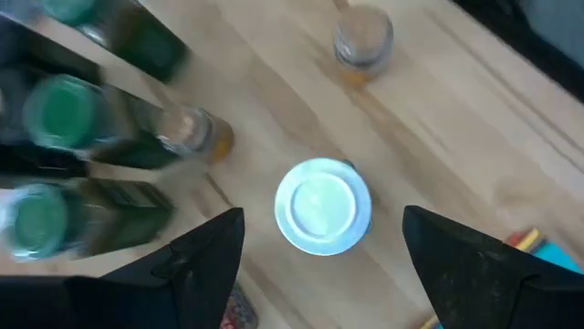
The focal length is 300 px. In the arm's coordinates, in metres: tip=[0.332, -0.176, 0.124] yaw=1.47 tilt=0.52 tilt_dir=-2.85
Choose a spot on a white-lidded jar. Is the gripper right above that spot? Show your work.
White-lidded jar: at (321, 205)
Where the gripper would land: (334, 214)
Offset right in the image ≈ -0.007 m
Offset up in the image ≈ 0.005 m
Image right, in the arm's axes = (cos(yaw), sin(yaw)) = (cos(1.47), sin(1.47)) = (0.101, 0.995)
Image up, in the arm's axes = (-sin(yaw), cos(yaw)) = (-0.995, 0.101)
Move = offset right × image right + offset up × image up = -0.007 × (0.101, 0.995) + 0.005 × (-0.995, 0.101) = (-0.006, -0.006) m
Goal = tip + move = (0.332, -0.176) + (-0.006, -0.006) = (0.326, -0.182) m
Length of the move = √((-0.006)² + (-0.006)²) = 0.008 m
Lined up (within 0.02 m)? 0.008 < 0.02, so yes
